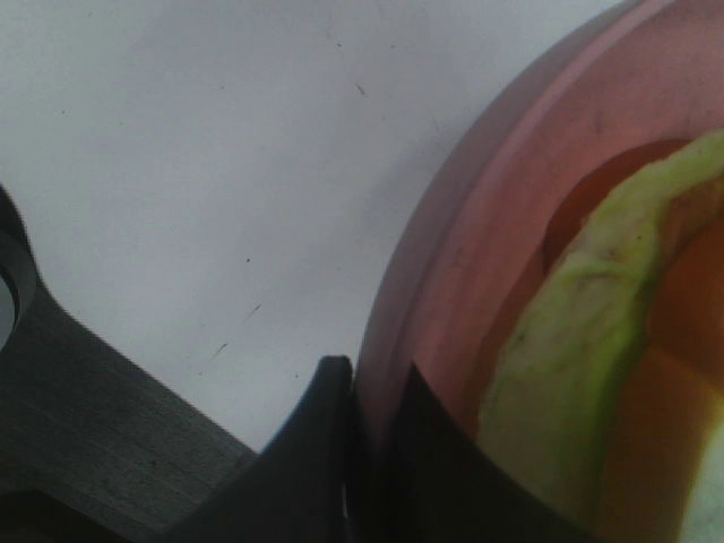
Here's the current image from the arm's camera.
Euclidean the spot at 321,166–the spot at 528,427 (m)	0.179
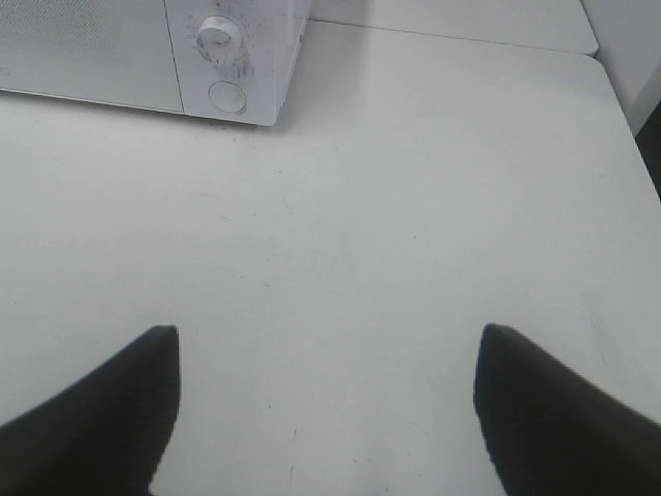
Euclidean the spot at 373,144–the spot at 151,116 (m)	0.233
